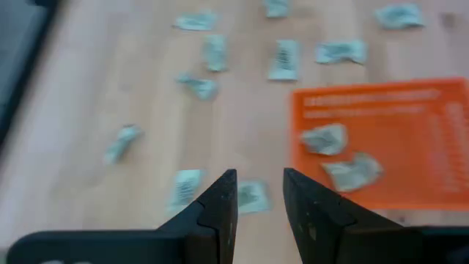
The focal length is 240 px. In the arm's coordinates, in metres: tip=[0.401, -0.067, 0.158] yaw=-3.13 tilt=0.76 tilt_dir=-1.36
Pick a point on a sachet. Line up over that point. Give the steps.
Sachet: pixel (251, 197)
Spot straight below the gripper: (274, 208)
Error right in the picture ≈ -0.024 m
Error up in the picture ≈ 0.012 m
Picture right, in the arm's axes = (cos(yaw), sin(yaw)) = (cos(-3.13), sin(-3.13)) = (-1.000, -0.012)
Picture up, in the arm's axes = (-sin(yaw), cos(yaw)) = (0.012, -1.000)
Move = error right * picture right + error up * picture up = -0.024 * (-1.000, -0.012) + 0.012 * (0.012, -1.000) = (0.024, -0.012) m
Goal = tip + move = (0.401, -0.067) + (0.024, -0.012) = (0.425, -0.079) m
Length of the move = sqrt(0.024^2 + (-0.012)^2) = 0.027 m
Lined up already (within 0.02 m)? 0.027 >= 0.02, so no
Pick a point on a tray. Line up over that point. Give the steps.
Tray: pixel (381, 139)
Spot straight below the gripper: (274, 208)
Error right in the picture ≈ 0.119 m
Error up in the picture ≈ 0.068 m
Picture right, in the arm's axes = (cos(yaw), sin(yaw)) = (cos(-3.13), sin(-3.13)) = (-1.000, -0.012)
Picture up, in the arm's axes = (-sin(yaw), cos(yaw)) = (0.012, -1.000)
Move = error right * picture right + error up * picture up = 0.119 * (-1.000, -0.012) + 0.068 * (0.012, -1.000) = (-0.118, -0.069) m
Goal = tip + move = (0.401, -0.067) + (-0.118, -0.069) = (0.283, -0.136) m
Length of the move = sqrt((-0.118)^2 + (-0.069)^2) = 0.137 m
Lined up already (within 0.02 m)? 0.137 >= 0.02, so no
